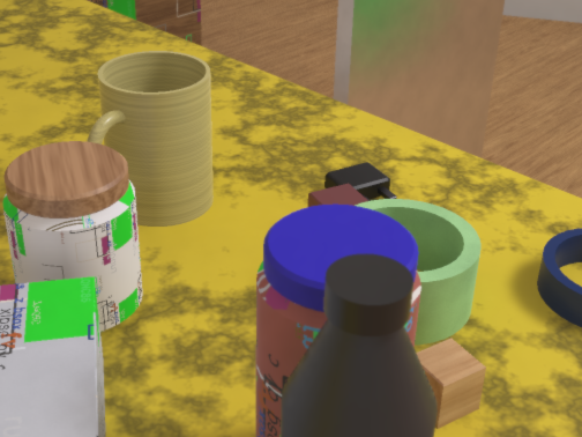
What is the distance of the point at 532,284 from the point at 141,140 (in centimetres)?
28.9

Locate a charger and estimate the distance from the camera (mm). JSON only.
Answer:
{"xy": [362, 180], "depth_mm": 703}

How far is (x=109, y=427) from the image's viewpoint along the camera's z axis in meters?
0.50

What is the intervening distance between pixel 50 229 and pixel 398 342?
0.881 ft

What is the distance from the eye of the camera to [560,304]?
0.58m

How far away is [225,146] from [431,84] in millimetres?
1118

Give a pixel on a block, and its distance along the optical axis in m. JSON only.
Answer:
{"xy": [453, 379], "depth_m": 0.486}

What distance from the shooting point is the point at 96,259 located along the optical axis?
529 mm

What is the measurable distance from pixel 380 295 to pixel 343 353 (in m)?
0.03

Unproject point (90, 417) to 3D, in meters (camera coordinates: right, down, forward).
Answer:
(-0.092, 0.091, 0.416)

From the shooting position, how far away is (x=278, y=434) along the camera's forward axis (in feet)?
1.38

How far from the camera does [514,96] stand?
9.146ft

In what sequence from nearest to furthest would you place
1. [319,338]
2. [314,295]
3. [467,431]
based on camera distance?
[319,338]
[314,295]
[467,431]

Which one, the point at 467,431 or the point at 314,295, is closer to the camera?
the point at 314,295

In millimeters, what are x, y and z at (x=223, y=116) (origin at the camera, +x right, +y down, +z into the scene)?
(-62, -94, 833)

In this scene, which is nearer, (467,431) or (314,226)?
(314,226)

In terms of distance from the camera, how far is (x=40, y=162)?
53.8 centimetres

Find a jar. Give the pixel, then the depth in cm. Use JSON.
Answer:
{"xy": [75, 222], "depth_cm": 51.4}

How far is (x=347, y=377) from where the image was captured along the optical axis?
308 millimetres

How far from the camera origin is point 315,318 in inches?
14.85
